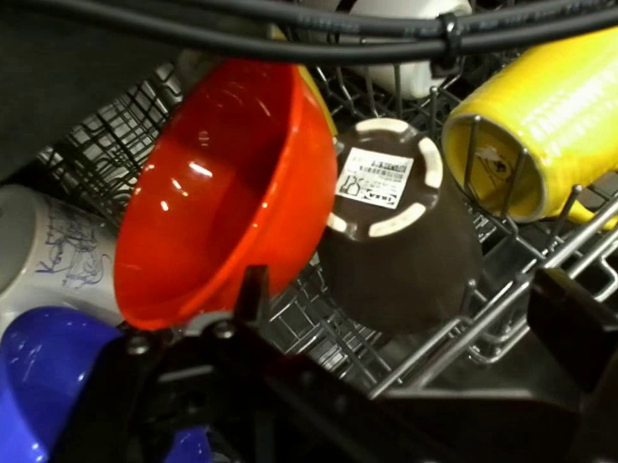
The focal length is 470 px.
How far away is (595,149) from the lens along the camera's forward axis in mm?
249

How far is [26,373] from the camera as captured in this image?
0.20 m

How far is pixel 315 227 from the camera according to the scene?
7.50 inches

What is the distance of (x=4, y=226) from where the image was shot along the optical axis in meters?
0.29

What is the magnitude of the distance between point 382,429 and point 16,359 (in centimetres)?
19.2

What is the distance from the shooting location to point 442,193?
0.684 ft

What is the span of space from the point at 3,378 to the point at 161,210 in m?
0.11

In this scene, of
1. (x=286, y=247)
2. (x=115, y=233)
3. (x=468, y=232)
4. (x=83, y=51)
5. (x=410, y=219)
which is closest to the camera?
(x=83, y=51)

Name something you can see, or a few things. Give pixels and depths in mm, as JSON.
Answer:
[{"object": "dark brown cup", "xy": [409, 277], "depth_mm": 222}, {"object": "white mug", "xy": [64, 253], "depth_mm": 277}, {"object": "red bowl", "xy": [222, 187], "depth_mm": 266}, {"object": "blue bowl", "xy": [45, 379], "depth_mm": 209}, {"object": "yellow mug", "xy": [582, 109], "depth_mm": 248}]

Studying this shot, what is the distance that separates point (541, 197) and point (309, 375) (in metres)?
0.22

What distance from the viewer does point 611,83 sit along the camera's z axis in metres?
0.25

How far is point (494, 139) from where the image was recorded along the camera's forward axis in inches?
10.47

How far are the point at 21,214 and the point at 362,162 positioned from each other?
21.1 centimetres

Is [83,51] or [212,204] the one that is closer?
[83,51]

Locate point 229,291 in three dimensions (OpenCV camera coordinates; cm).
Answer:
(-2.8, 2.1, 16.8)

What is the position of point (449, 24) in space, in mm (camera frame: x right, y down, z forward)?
(33, -49, 110)

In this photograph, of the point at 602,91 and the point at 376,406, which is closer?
the point at 376,406

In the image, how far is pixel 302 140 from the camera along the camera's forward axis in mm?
175
